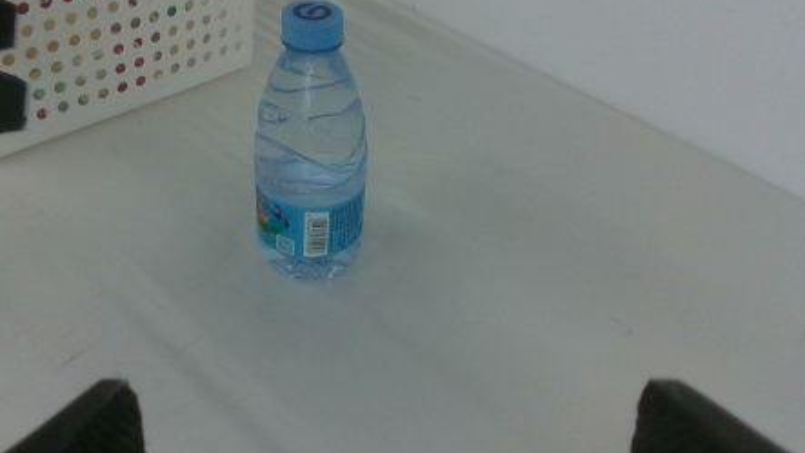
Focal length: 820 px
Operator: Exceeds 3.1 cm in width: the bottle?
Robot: yep
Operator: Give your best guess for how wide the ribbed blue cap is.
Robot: Somewhere near 3.0 cm.
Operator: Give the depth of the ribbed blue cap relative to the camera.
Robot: I'd estimate 41.2 cm.
